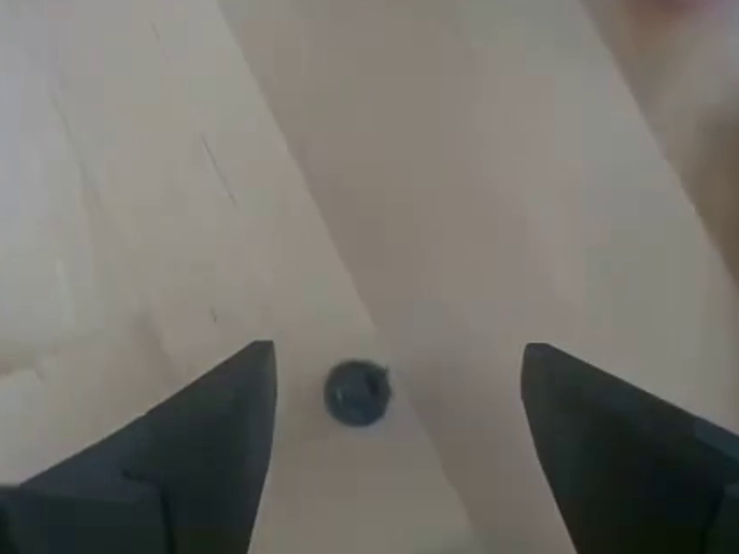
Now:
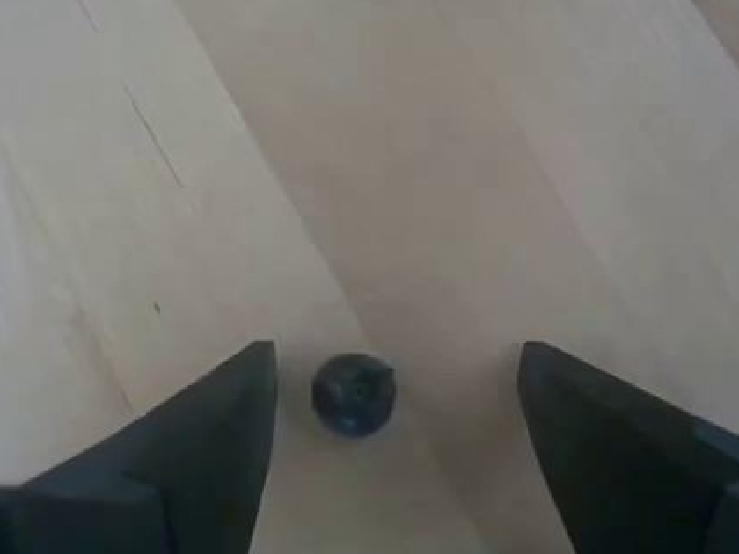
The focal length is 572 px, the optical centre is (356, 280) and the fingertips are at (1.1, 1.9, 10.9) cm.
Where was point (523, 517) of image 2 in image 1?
[503, 497]
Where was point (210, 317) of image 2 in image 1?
[254, 324]
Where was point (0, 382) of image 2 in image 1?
[69, 368]
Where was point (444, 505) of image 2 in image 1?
[436, 484]
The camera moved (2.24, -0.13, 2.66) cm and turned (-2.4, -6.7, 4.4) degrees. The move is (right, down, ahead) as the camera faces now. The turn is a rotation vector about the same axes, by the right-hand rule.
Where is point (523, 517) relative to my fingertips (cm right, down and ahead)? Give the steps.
Match in image 1: (503, 497)
Lens distortion: small
With the camera's turn undone = (503, 497) rotated by (2.4, 6.7, -4.4) degrees = (590, 463)
Parallax in x = 590 - 523 = 67 px
Pixels from centre = 590 - 356 = 234 px
Depth = (focal length * move right - pixels from centre * move ahead) / parallax = (572 * 2.24 - 234 * 2.66) / 67 = (1281.28 - 622.44) / 67 = 658.84 / 67 = 9.8 cm
Right of the camera = (x - centre x) * depth / focal length = (523 - 356) * 9.8 / 572 = 2.9 cm
Down from the camera = (y - centre y) * depth / focal length = (517 - 280) * 9.8 / 572 = 4.1 cm
Offset = (right, down, depth) - fingertips = (2.9, 4.1, 9.8) - (1.1, 1.9, 10.9) = (1.8, 2.2, -1.1) cm
Between the fingers? maybe
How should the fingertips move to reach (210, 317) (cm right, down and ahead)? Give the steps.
Match in image 1: (254, 324)
Lens distortion: small
With the camera's turn undone = (254, 324) rotated by (2.4, 6.7, -4.4) degrees = (325, 305)
Parallax in x = 325 - 210 = 115 px
Pixels from centre = 325 - 356 = -31 px
Depth = (focal length * move right - pixels from centre * move ahead) / parallax = (572 * 2.24 - (-31) * 2.66) / 115 = (1281.28 - (-82.46)) / 115 = 1363.74 / 115 = 11.9 cm
Right of the camera = (x - centre x) * depth / focal length = (210 - 356) * 11.9 / 572 = -3.0 cm
Down from the camera = (y - centre y) * depth / focal length = (317 - 280) * 11.9 / 572 = 0.8 cm
Offset = (right, down, depth) - fingertips = (-3.0, 0.8, 11.9) - (1.1, 1.9, 10.9) = (-4.1, -1.1, 1.0) cm
Between the fingers? maybe
